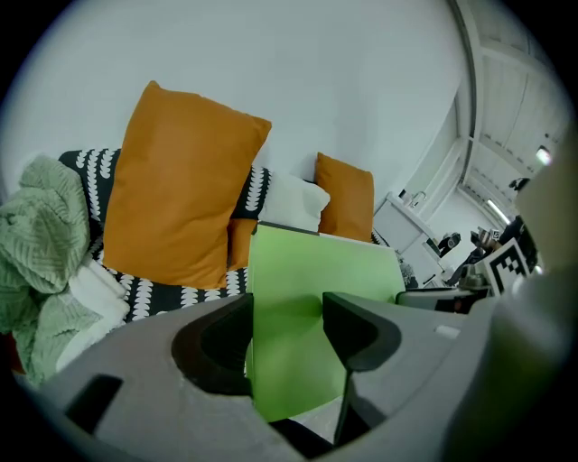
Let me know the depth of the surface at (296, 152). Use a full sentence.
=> The estimated depth of the surface at (296, 152) from the camera is 0.510 meters.
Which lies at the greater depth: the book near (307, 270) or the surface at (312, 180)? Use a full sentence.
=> Seen from the camera, of the book near (307, 270) and the surface at (312, 180) the further one is the surface at (312, 180).
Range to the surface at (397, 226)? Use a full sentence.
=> The estimated depth of the surface at (397, 226) from the camera is 0.972 meters.
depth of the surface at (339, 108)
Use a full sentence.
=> Along the camera's viewing axis, the surface at (339, 108) is 0.430 meters out.
